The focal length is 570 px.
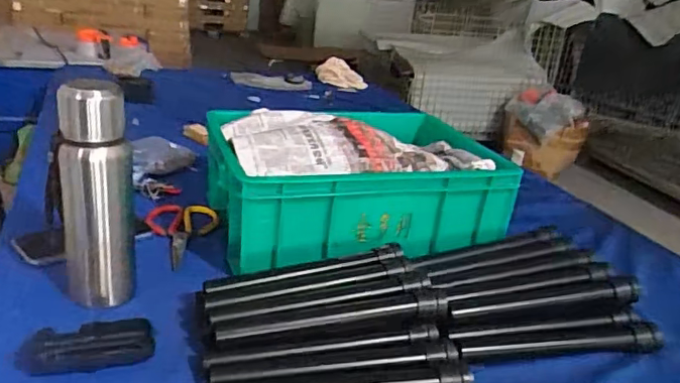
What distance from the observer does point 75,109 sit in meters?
0.55

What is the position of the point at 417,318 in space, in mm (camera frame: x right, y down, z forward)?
(83, 137, 605)

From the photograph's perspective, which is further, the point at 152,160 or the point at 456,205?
the point at 152,160

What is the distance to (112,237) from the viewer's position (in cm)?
62.7

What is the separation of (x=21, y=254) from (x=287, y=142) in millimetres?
358

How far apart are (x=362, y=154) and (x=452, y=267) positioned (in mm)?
194

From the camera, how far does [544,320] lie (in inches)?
25.99

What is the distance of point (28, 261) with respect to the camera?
69.3 centimetres

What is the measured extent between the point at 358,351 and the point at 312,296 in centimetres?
7.7

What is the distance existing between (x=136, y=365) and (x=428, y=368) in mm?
280

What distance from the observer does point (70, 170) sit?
1.868 feet

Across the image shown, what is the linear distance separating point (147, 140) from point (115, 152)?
438 mm

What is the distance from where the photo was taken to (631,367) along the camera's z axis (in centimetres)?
62.0

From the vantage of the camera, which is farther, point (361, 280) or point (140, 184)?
point (140, 184)

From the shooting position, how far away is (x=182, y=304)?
0.65m

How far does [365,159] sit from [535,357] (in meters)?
0.32

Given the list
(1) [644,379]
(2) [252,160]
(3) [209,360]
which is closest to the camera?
(3) [209,360]

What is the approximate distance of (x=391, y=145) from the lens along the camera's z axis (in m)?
0.84

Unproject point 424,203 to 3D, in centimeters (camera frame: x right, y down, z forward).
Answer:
(11.1, 1.5, 74.3)

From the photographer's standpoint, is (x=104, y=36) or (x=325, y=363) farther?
(x=104, y=36)

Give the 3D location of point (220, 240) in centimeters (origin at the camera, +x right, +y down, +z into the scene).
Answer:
(-16.4, 6.7, 77.7)

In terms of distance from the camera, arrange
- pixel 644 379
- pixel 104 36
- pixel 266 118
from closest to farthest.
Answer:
pixel 644 379 < pixel 266 118 < pixel 104 36

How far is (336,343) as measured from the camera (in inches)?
22.50
